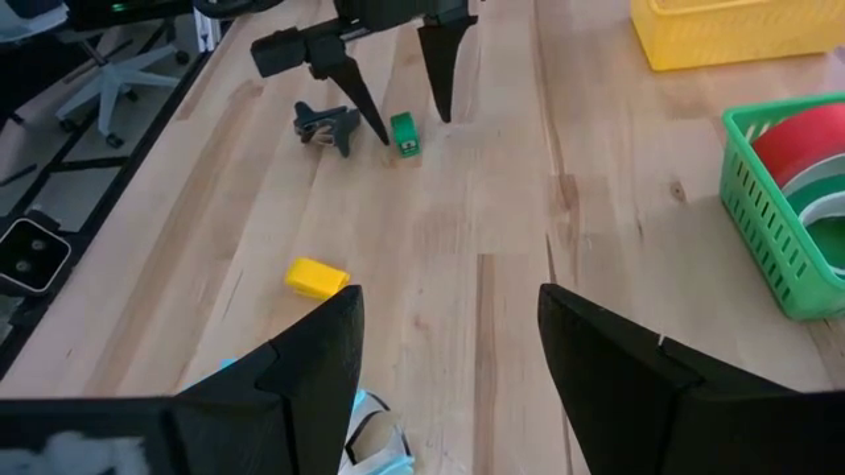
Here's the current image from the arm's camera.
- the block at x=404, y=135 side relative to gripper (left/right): Left
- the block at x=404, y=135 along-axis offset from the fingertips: 24.1 centimetres
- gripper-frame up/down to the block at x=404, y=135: 1.1 centimetres up
